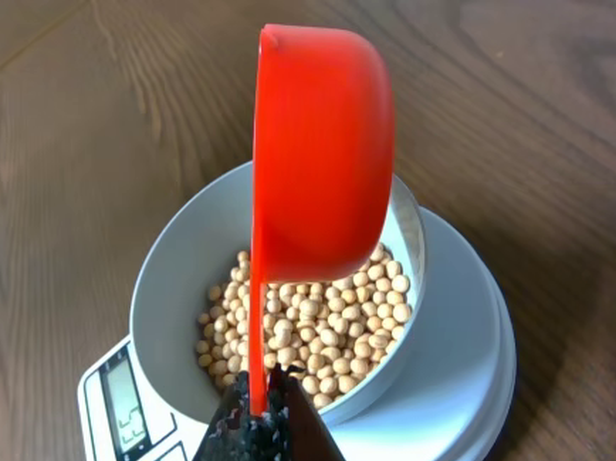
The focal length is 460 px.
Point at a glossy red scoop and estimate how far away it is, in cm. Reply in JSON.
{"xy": [322, 143], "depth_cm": 9.4}
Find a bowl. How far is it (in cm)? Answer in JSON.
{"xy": [190, 260], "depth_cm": 21.6}
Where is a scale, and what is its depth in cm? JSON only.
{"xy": [415, 444], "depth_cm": 16.0}
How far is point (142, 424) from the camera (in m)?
0.238
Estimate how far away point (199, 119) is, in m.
0.410
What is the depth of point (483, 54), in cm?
29.9
